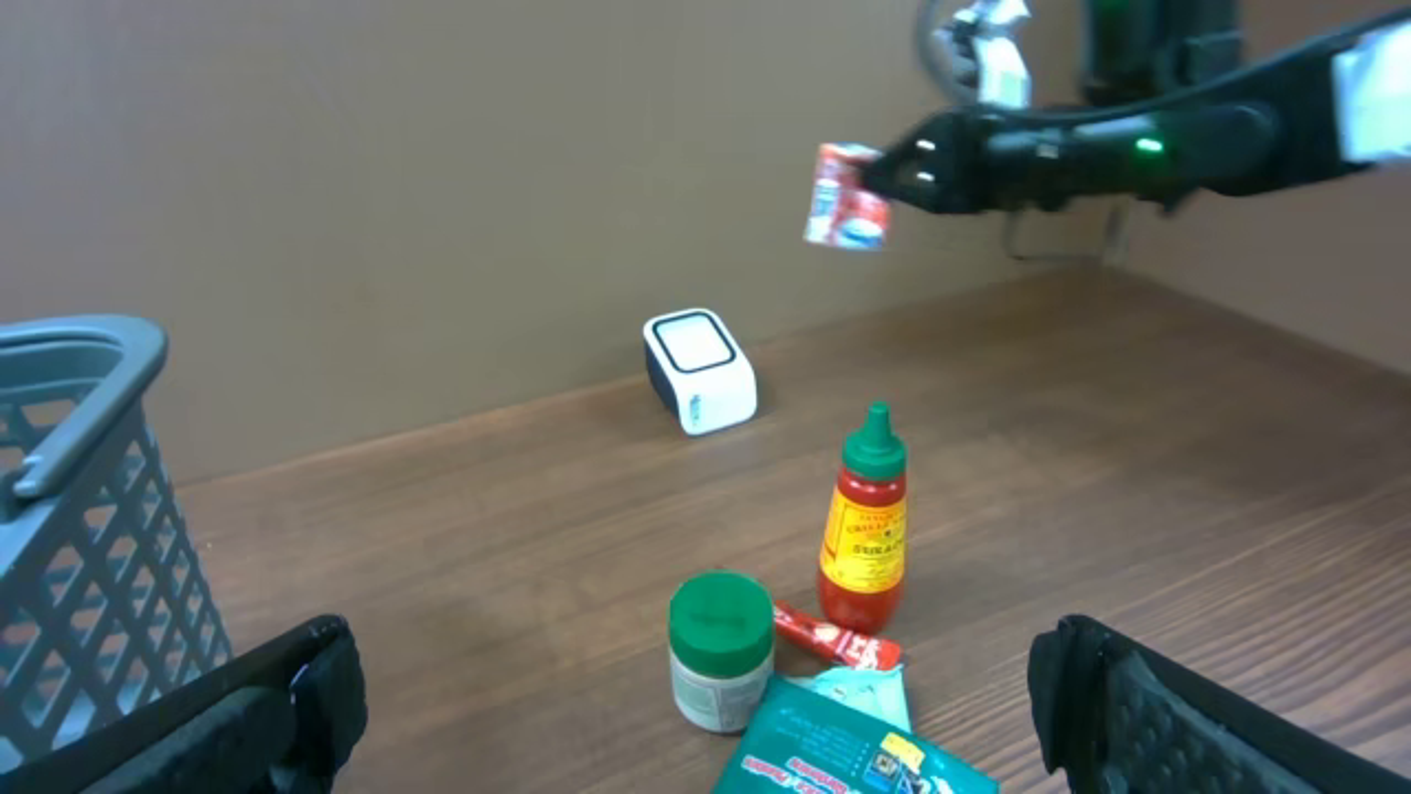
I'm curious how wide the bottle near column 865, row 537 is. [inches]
About 2.0 inches
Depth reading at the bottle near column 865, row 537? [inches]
About 18.6 inches
